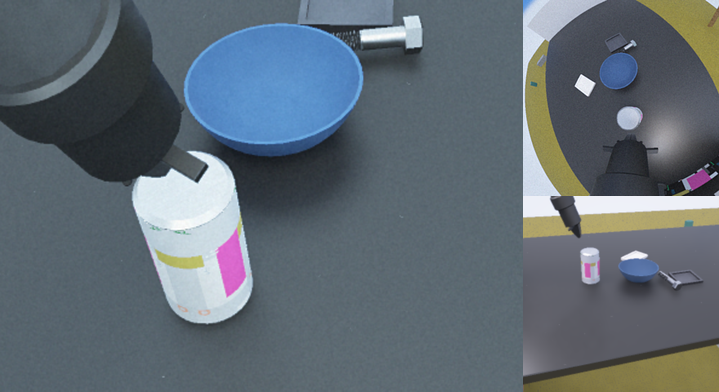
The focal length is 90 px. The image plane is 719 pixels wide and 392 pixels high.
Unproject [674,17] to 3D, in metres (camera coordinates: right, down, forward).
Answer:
(1.134, -1.849, 1.267)

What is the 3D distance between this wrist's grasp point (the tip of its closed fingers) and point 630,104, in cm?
19.2

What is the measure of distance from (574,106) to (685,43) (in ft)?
2.15

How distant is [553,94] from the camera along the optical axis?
1.690ft

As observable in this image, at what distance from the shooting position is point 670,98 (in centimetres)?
32.5

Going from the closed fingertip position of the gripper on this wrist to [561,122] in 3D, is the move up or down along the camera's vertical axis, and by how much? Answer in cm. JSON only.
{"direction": "down", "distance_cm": 6.6}

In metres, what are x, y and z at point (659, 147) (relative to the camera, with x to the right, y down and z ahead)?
(0.152, 0.203, 0.312)

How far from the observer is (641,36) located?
15.37 inches

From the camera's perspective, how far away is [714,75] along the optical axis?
3.158 ft

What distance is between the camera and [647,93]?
0.35 metres

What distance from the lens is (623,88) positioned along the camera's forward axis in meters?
0.38

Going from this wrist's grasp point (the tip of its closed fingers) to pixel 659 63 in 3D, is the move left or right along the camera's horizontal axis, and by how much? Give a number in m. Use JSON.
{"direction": "right", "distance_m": 0.142}

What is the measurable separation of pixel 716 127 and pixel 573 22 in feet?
4.25

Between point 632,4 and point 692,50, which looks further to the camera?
point 632,4

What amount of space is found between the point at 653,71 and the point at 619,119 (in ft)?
0.80

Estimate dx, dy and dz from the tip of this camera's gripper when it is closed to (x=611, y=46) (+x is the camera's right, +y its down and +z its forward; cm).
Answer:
(-7.9, -33.7, 24.4)

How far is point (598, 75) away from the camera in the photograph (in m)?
0.42

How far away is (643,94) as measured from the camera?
356 millimetres

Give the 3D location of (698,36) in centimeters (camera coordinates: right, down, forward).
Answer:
(151.3, -126.1, 108.7)

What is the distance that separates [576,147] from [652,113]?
43.4cm

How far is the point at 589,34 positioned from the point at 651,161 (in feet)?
2.59

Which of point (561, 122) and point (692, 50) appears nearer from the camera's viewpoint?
point (692, 50)

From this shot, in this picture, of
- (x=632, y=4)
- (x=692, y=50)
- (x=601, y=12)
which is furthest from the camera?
(x=601, y=12)

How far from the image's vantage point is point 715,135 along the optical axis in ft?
0.78

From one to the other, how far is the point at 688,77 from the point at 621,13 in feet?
1.99

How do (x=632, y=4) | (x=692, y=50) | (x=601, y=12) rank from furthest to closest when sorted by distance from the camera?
(x=601, y=12)
(x=632, y=4)
(x=692, y=50)
